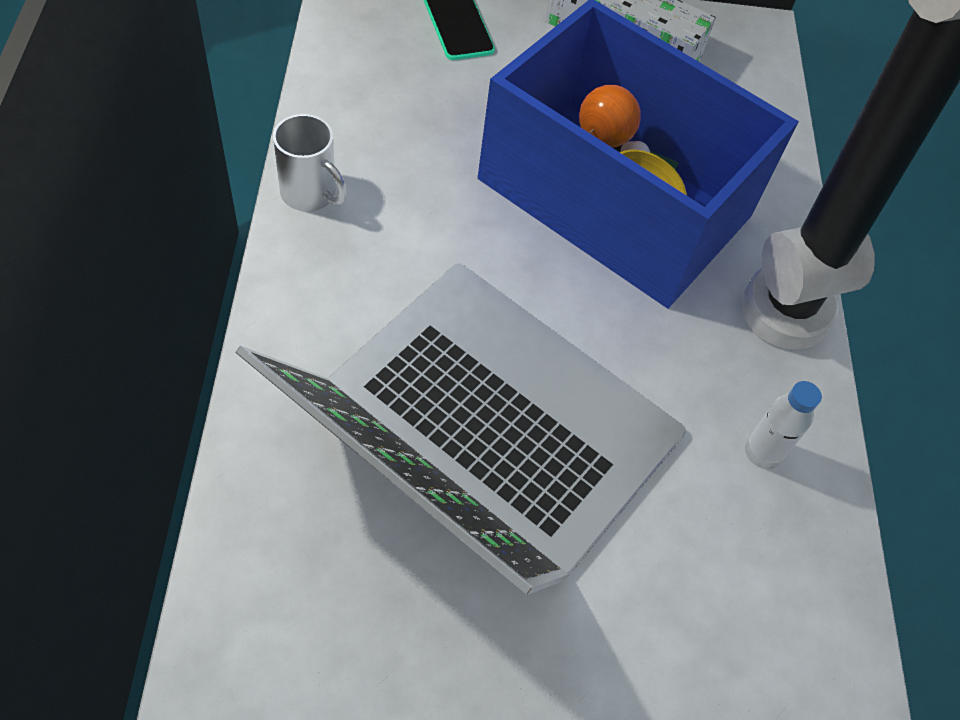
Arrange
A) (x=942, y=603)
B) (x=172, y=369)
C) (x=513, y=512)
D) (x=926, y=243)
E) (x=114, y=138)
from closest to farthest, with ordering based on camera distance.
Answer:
1. (x=513, y=512)
2. (x=114, y=138)
3. (x=172, y=369)
4. (x=942, y=603)
5. (x=926, y=243)

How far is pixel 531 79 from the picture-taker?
120.2 cm

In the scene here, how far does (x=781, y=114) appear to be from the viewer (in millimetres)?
1149

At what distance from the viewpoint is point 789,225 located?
1288 mm

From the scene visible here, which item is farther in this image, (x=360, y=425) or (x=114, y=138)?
(x=114, y=138)

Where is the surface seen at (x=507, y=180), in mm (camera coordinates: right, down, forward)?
(34, -225, 1241)

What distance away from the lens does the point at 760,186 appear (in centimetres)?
120.4

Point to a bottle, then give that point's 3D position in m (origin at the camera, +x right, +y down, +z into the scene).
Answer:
(783, 425), at (0.313, 0.067, 1.021)

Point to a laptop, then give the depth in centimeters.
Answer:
[490,426], 108.0 centimeters

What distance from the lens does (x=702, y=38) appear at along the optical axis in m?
1.371

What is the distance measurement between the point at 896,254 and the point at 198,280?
4.913 feet

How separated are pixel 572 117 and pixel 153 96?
1.948ft

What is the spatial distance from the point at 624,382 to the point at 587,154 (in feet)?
0.854

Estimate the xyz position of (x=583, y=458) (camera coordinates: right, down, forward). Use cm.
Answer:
(11.2, 10.6, 107.0)

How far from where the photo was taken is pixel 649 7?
1.377m

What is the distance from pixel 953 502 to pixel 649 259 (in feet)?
3.566

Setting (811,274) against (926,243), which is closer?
(811,274)

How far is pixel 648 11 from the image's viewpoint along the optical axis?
4.502 feet

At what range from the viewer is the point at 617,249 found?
46.78 inches
